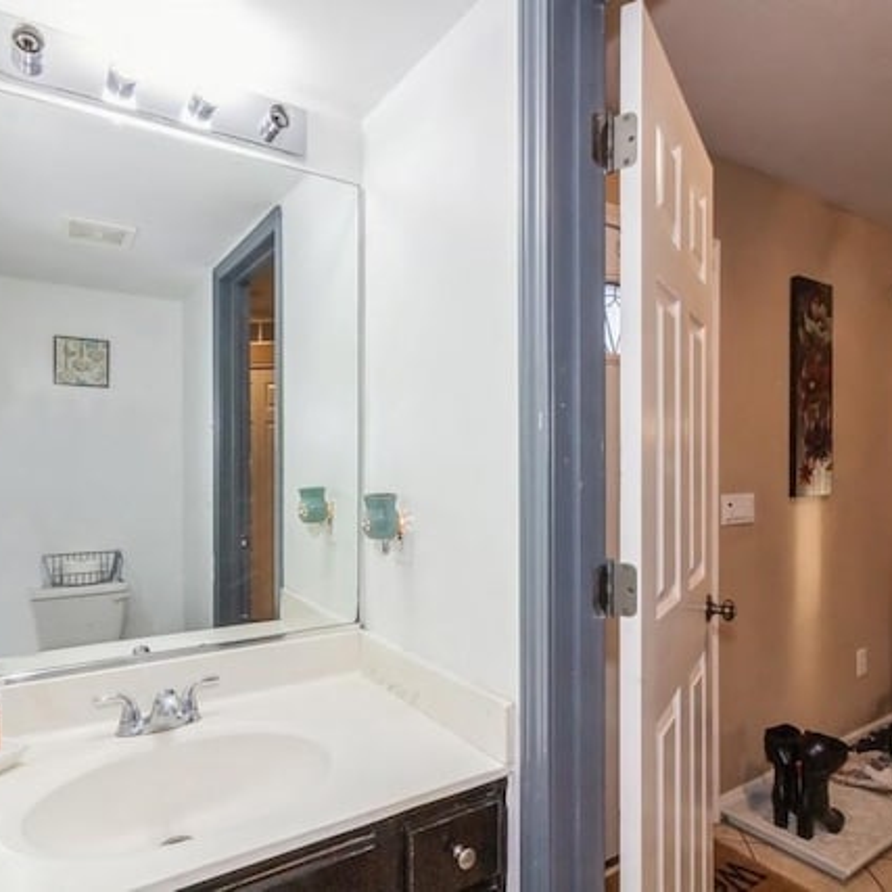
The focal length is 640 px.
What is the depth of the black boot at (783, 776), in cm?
208.8
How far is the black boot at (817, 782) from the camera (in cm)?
203.7
